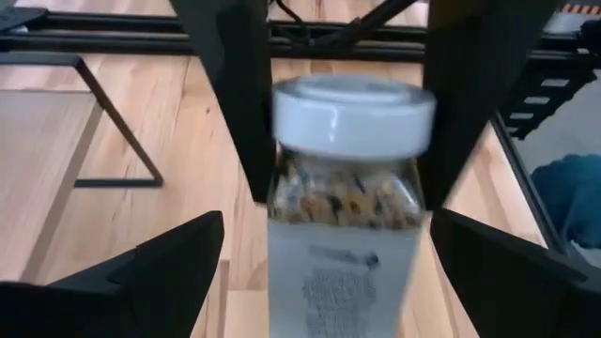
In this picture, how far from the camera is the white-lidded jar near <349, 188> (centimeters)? The camera is 7.5 cm from the white-lidded jar near <349, 188>.
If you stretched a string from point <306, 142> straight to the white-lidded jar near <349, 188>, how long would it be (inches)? My estimate is 0.6 in.
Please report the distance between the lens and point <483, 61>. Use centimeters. The depth is 6.8 cm.
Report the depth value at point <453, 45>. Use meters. Close to 0.073 m.
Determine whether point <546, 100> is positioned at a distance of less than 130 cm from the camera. yes
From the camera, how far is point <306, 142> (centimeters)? 7.1 cm from the camera.
